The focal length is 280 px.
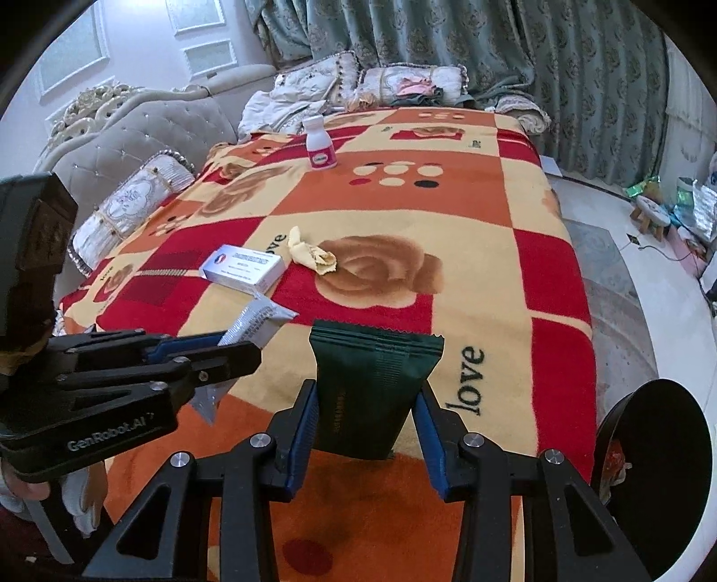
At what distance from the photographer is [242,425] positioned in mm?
184

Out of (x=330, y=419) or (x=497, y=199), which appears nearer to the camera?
(x=330, y=419)

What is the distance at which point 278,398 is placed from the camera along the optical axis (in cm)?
19.4

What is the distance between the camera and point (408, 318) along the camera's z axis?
0.714 ft

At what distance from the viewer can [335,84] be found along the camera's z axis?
1288 mm

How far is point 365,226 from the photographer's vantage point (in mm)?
309

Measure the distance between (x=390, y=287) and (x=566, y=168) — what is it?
2.080 metres

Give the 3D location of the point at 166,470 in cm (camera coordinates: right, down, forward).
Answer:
(-5.5, 4.4, 5.6)

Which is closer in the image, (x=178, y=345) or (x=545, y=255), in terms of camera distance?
(x=178, y=345)

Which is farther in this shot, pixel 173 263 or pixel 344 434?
pixel 173 263

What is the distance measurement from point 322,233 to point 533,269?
0.770ft

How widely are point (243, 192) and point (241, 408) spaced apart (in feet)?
1.457

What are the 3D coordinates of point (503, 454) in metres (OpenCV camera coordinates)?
(0.042, 0.040, 0.066)

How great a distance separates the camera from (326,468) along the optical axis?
6.12 inches

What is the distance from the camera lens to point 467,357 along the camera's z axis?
0.188 m

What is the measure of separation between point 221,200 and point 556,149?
6.651ft

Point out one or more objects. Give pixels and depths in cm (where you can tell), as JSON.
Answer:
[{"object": "black trash bin", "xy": [659, 457]}, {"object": "wrapper", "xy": [260, 325], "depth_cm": 14.7}, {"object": "dark green packet", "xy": [372, 381], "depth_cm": 10.3}, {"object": "grey tufted sofa", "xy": [148, 130]}]

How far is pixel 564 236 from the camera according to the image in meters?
0.252
